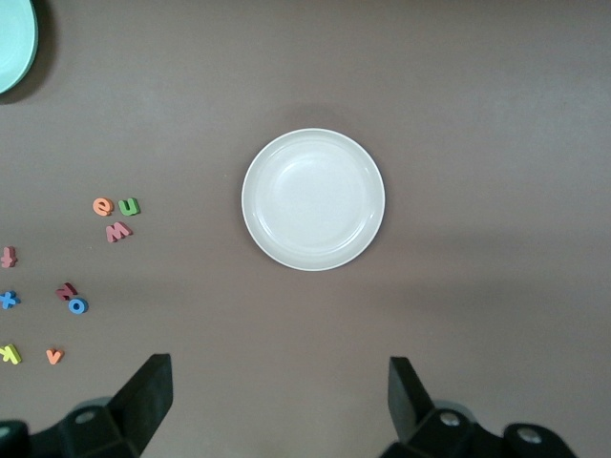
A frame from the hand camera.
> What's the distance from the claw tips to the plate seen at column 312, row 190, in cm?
around 38.5 cm
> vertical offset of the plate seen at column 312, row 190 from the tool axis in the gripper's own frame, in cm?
7.4 cm up
